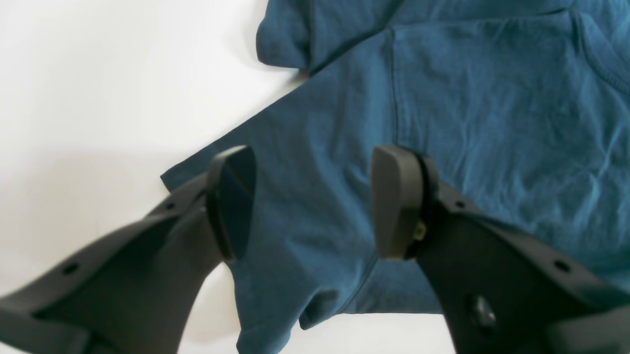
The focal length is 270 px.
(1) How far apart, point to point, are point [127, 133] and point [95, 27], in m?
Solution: 0.082 metres.
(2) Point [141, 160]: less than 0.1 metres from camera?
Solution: No.
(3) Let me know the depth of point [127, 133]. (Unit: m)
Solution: 0.202 metres.
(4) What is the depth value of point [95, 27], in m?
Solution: 0.196 metres.
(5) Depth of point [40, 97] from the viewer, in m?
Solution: 0.199 metres.
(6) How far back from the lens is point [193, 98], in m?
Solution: 0.202 metres.
